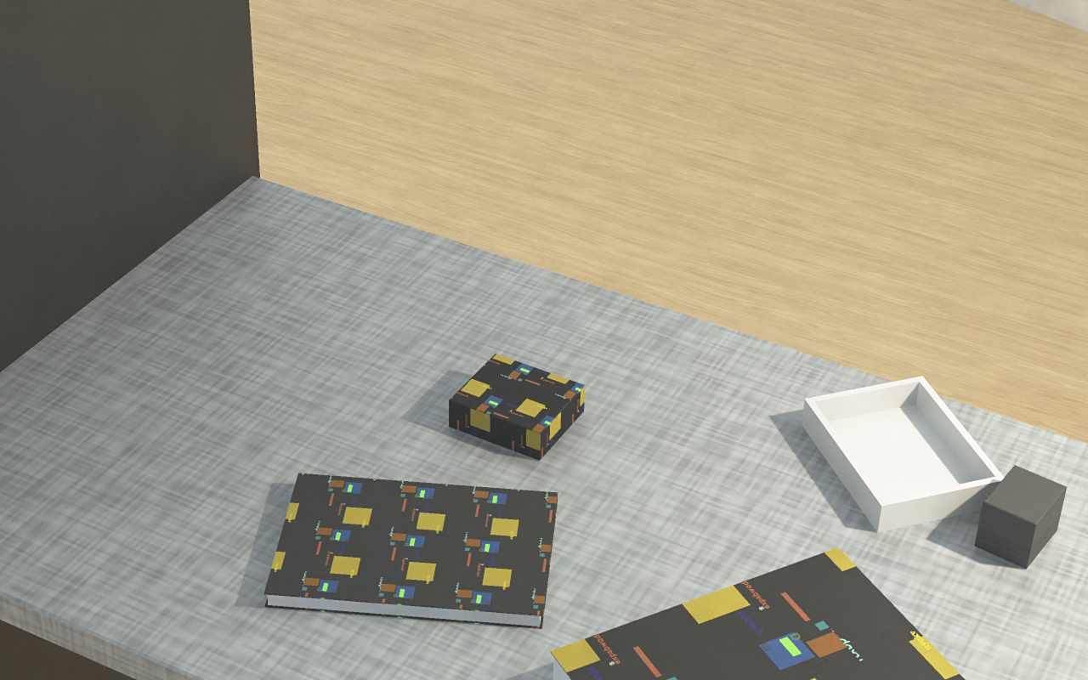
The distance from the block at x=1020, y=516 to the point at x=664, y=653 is 1 foot.
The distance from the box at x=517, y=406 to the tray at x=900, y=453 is 1 foot.
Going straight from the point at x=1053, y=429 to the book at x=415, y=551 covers 6 feet.
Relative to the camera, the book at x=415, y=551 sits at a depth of 5 feet.
